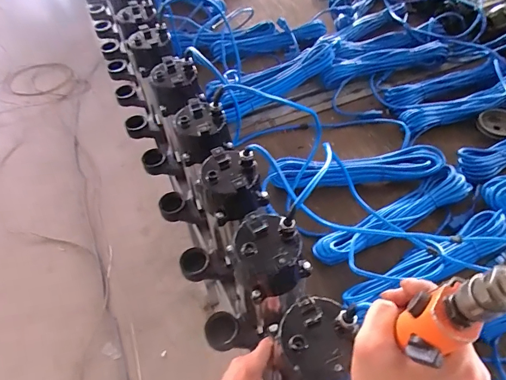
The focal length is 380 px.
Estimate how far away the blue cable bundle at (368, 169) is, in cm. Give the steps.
Opposite edges: (270, 177), (445, 159)
True size ≈ 36.9 cm
Size in the image = √((445 − 270)² + (177 − 159)²) = 176 px
Depth = focal length × true size / size in the image = 380 × 36.9 / 176 = 79.7 cm
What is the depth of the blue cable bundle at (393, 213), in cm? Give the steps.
Opposite edges: (317, 259), (463, 175)
True size ≈ 32.4 cm
Size in the image = √((463 − 317)² + (259 − 175)²) = 168 px
Depth = focal length × true size / size in the image = 380 × 32.4 / 168 = 73.3 cm
